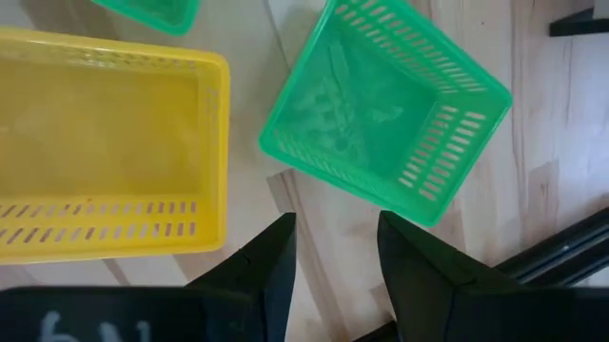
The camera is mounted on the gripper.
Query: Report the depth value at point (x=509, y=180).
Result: 32.4 centimeters
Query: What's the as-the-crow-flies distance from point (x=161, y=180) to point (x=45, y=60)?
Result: 9.4 centimeters
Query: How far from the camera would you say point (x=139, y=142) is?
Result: 20.6 centimeters
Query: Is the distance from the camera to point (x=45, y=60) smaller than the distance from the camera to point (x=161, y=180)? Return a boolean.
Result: True
